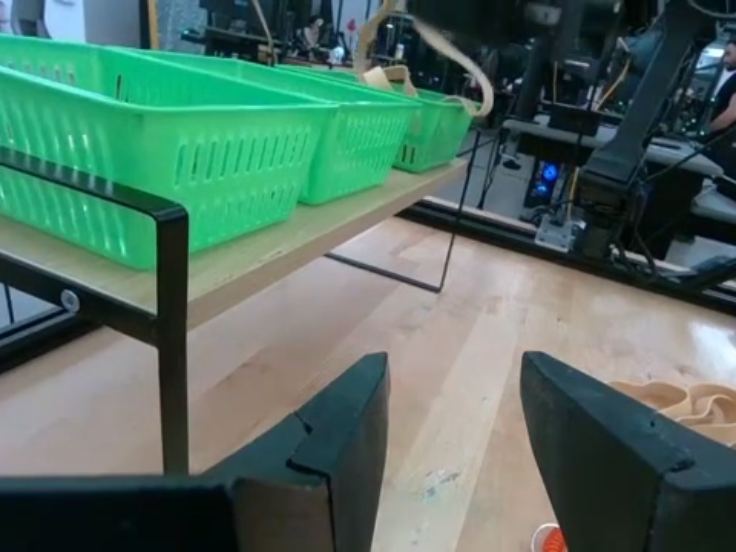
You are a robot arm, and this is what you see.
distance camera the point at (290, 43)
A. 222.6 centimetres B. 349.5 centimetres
B.
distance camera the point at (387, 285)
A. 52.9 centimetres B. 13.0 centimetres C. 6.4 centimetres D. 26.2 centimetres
A.
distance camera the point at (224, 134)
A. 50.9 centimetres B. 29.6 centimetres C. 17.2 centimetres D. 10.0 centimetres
C.
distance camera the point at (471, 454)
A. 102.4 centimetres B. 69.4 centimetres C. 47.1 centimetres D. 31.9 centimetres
D.
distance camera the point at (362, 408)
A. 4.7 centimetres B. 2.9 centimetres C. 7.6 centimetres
C.
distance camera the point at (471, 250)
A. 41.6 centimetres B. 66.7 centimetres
B.
